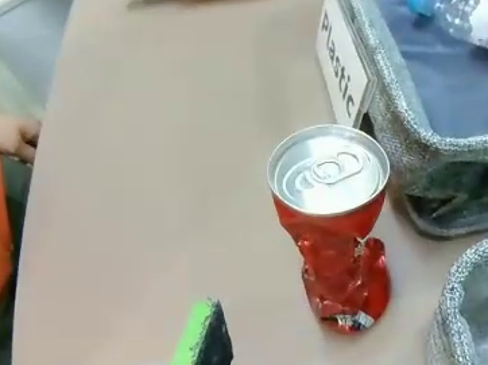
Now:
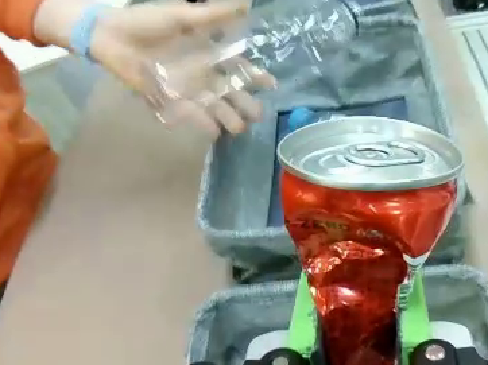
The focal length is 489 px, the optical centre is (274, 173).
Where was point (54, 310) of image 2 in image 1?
[113, 331]
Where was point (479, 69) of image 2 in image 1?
out of view
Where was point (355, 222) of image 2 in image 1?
moved
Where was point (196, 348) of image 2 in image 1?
[475, 344]
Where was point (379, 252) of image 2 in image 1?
moved
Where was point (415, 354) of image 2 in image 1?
on the gripper
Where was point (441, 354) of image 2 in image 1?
on the gripper
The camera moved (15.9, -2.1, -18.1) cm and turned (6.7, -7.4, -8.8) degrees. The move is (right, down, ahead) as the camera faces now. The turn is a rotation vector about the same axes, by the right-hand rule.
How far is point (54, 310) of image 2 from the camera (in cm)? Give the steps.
In image 1: (113, 331)
Lens distortion: too large to triangulate
Depth ≈ 50.4 cm
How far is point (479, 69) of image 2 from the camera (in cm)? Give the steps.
In image 1: out of view, so can't triangulate
Depth ≈ 78.2 cm
